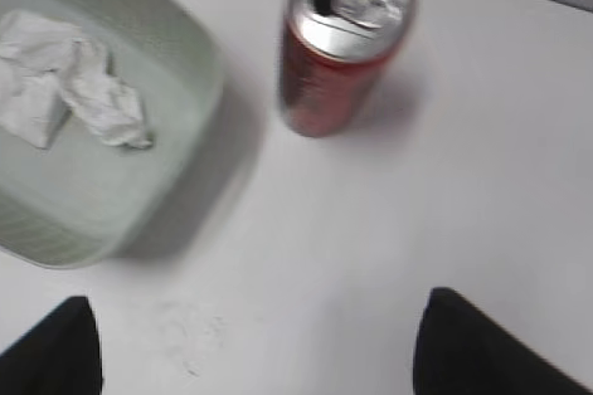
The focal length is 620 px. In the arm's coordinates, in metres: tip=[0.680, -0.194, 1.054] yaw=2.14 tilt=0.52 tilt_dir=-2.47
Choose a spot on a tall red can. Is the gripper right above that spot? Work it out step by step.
Tall red can: pixel (351, 1)
Spot straight below the gripper: (275, 295)
Offset right in the image ≈ 0.034 m
Offset up in the image ≈ 0.127 m
Image right, in the arm's axes = (cos(yaw), sin(yaw)) = (cos(2.14), sin(2.14)) = (-0.539, 0.842)
Image up, in the arm's axes = (-sin(yaw), cos(yaw)) = (-0.842, -0.539)
Move = offset right × image right + offset up × image up = 0.034 × (-0.539, 0.842) + 0.127 × (-0.842, -0.539) = (-0.125, -0.040) m
New position = tip + move = (0.680, -0.194) + (-0.125, -0.040) = (0.555, -0.234) m
Length of the move = √((-0.125)² + (-0.040)²) = 0.131 m
Lined up (within 0.02 m)? 0.131 ≥ 0.02, so no
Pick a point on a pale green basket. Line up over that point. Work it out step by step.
Pale green basket: pixel (68, 205)
Spot straight below the gripper: (275, 295)
Offset right in the image ≈ -0.131 m
Offset up in the image ≈ 0.057 m
Image right, in the arm's axes = (cos(yaw), sin(yaw)) = (cos(2.14), sin(2.14)) = (-0.539, 0.842)
Image up, in the arm's axes = (-sin(yaw), cos(yaw)) = (-0.842, -0.539)
Move = offset right × image right + offset up × image up = -0.131 × (-0.539, 0.842) + 0.057 × (-0.842, -0.539) = (0.023, -0.141) m
New position = tip + move = (0.680, -0.194) + (0.023, -0.141) = (0.703, -0.335) m
Length of the move = √(0.023² + (-0.141)²) = 0.143 m
Lined up already (within 0.02 m)? 0.143 ≥ 0.02, so no
